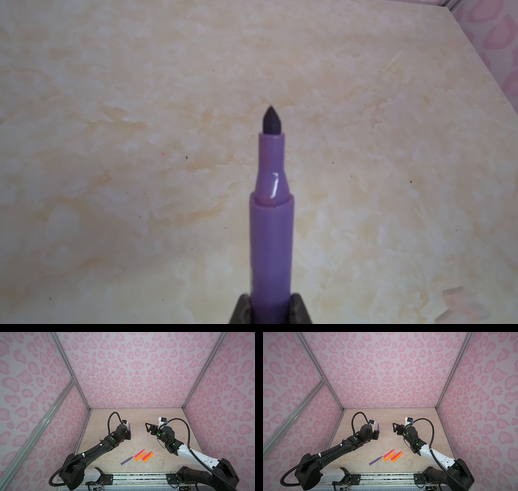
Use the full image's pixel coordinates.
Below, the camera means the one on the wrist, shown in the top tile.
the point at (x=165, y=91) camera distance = 29.7 centimetres.
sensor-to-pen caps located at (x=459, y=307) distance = 27.6 centimetres.
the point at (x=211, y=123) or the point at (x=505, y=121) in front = The point at (x=211, y=123).
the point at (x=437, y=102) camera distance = 42.5 centimetres.
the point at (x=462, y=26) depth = 60.2 centimetres.
